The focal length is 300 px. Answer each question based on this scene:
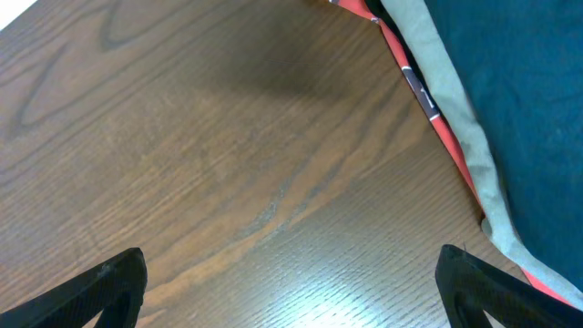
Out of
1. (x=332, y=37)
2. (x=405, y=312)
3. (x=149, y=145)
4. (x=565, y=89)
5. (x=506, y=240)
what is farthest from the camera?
(x=149, y=145)

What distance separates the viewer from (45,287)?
29.4 cm

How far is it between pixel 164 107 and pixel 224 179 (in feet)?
0.304

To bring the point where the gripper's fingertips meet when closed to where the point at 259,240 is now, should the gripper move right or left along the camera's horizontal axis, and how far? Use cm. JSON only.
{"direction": "left", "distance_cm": 2.6}

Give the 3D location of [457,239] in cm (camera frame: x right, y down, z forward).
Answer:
(13.7, 6.2, 23.8)

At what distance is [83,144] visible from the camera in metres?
0.297

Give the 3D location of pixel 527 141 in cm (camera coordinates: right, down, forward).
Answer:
(15.8, -1.4, 19.4)

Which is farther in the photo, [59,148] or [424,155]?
[59,148]

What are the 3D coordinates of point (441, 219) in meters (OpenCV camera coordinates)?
(0.125, 0.046, 0.240)

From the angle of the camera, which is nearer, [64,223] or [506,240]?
[506,240]

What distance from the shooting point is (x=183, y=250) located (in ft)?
0.899

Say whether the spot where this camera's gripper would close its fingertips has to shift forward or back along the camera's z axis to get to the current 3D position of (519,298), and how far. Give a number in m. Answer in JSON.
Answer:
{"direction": "back", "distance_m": 0.031}

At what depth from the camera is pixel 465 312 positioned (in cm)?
8.0

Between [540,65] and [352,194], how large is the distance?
0.504ft

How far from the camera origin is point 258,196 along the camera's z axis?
0.266 meters

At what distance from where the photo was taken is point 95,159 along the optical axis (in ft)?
0.963

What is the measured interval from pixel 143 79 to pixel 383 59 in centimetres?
22.9

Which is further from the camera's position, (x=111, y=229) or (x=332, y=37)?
(x=111, y=229)

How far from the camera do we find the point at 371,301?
9.66 inches

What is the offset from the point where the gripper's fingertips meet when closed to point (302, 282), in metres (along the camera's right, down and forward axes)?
(0.012, 0.069, 0.160)

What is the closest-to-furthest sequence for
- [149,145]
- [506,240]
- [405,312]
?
[506,240], [405,312], [149,145]

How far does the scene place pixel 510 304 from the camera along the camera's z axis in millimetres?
64

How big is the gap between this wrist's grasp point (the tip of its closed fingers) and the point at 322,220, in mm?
164

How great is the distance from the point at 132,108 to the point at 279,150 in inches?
6.06

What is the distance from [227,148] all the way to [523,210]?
23.3 cm

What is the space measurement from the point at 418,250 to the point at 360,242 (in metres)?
0.047

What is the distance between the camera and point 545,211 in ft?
0.638
